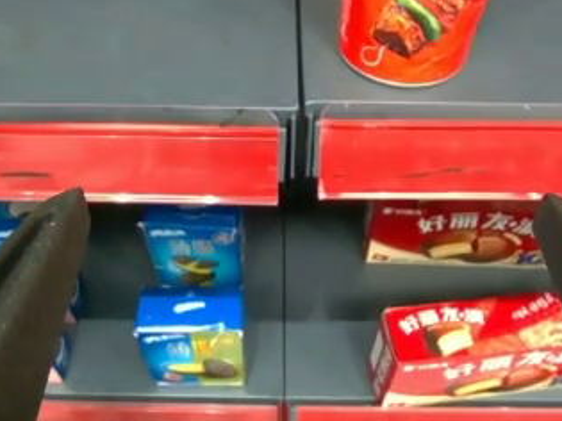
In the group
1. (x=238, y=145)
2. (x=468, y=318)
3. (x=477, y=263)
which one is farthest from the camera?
(x=477, y=263)

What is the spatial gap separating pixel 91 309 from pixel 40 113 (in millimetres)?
373

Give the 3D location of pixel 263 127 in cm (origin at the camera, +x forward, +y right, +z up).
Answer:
(27.7, -0.9, 3.9)

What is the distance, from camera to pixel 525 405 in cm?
56.8

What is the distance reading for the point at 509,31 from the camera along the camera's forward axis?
313 mm

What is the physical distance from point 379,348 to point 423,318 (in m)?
0.052

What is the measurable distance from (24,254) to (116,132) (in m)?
0.188

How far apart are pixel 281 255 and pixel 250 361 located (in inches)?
5.11

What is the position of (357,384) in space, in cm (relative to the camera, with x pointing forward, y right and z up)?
(57.4, 7.6, -17.2)

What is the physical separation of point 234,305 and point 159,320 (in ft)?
0.214

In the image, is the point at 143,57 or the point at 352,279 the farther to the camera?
the point at 352,279

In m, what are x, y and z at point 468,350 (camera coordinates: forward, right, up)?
(0.513, 0.165, -0.124)

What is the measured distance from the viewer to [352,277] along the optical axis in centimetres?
64.5

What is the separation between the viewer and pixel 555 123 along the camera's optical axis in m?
0.278

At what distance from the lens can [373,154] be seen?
283 mm

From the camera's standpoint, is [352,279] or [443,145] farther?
[352,279]

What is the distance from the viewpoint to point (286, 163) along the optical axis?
0.959 ft

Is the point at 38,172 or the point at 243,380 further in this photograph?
the point at 243,380

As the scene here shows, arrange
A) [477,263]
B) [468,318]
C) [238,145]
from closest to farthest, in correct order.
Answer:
[238,145]
[468,318]
[477,263]

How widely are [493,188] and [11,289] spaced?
25.2 centimetres

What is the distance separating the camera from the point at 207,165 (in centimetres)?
28.2

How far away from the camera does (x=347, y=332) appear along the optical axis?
606mm

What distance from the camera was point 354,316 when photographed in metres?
0.617
